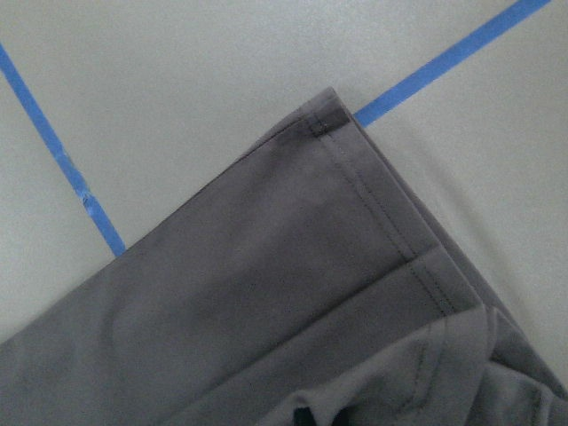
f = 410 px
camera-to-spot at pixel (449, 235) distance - 0.22 m.
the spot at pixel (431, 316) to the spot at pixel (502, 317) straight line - 0.03 m.
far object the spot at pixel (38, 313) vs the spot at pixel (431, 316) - The spot at pixel (38, 313).
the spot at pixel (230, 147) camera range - 0.25 m.
